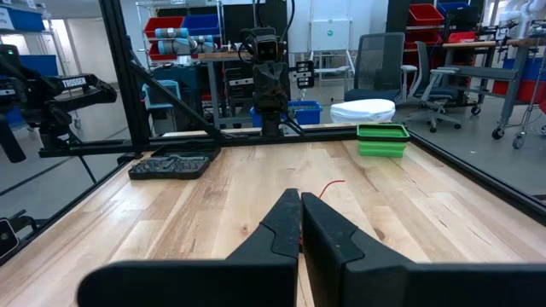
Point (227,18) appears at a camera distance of 3.8 metres.
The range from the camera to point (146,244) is 0.4 metres.
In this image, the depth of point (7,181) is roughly 2.5 metres.
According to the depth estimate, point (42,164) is 2.8 metres from the camera.
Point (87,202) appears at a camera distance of 0.5 metres.
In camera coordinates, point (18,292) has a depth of 0.3 metres.
